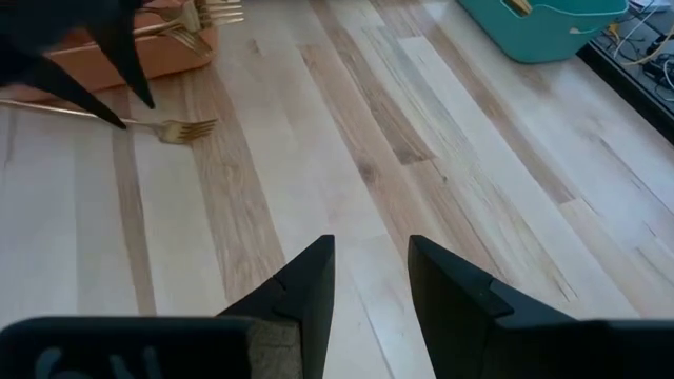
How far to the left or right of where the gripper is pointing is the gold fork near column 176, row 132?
16.0 cm left
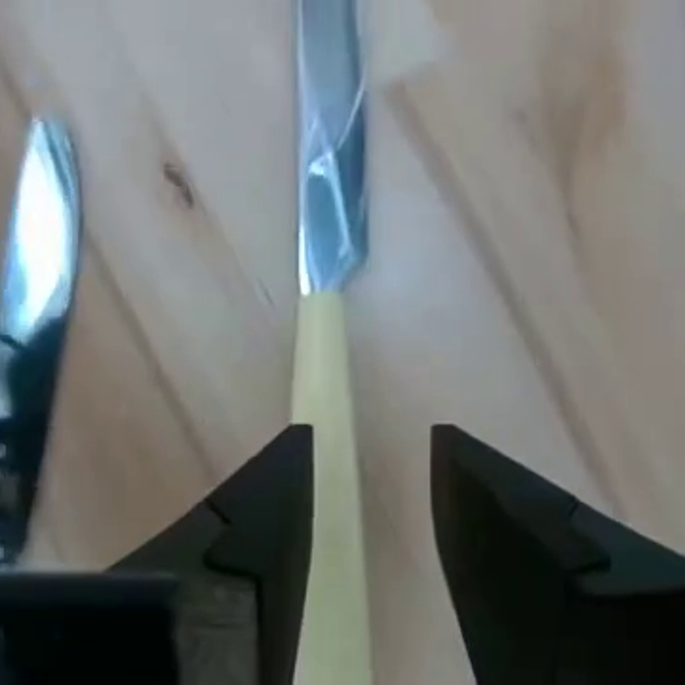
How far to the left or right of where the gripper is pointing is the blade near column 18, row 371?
8.0 cm left
